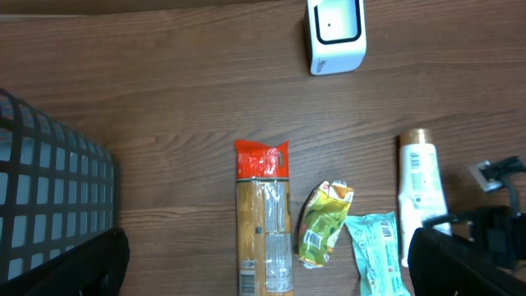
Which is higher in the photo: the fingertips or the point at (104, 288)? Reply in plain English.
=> The fingertips are higher in the photo.
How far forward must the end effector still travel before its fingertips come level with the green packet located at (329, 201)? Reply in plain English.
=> About 25.9 cm.
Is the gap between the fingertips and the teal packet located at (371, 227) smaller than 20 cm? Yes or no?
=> no
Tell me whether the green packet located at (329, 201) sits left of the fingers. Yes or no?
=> no
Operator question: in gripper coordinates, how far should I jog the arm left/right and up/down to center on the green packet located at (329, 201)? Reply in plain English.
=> Shift 10.0 cm to the right and 17.8 cm down.
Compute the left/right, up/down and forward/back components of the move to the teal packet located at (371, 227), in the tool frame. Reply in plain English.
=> Using the gripper's own axes, the move from the fingertips to the teal packet located at (371, 227) is 16.9 cm to the right, 22.1 cm down and 24.9 cm forward.
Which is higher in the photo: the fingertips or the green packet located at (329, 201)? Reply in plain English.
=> The green packet located at (329, 201) is higher in the photo.
